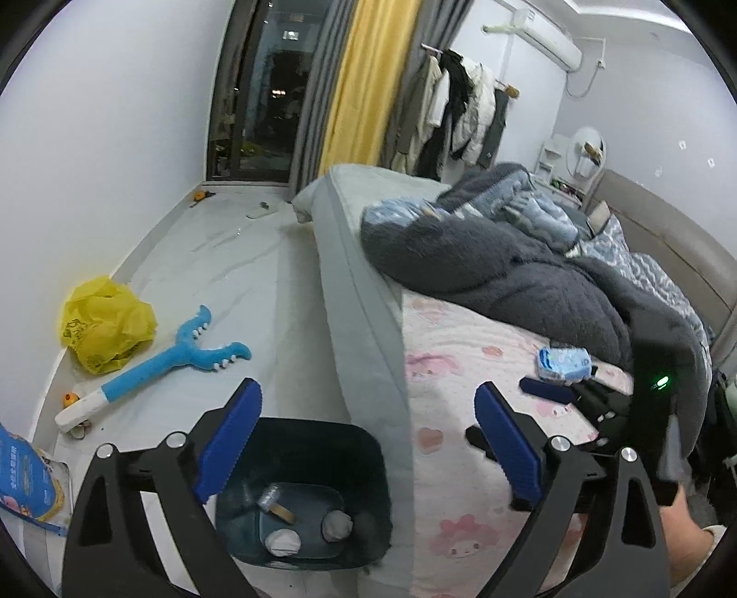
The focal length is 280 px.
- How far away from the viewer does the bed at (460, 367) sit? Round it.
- ~0.31 metres.
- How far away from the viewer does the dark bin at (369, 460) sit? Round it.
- ~0.39 metres.
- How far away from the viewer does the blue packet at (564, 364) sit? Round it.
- ~0.30 metres.
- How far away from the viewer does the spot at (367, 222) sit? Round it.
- ~0.47 metres.
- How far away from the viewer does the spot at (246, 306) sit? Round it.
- ~0.97 metres.
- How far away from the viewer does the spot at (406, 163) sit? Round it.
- ~1.74 metres.
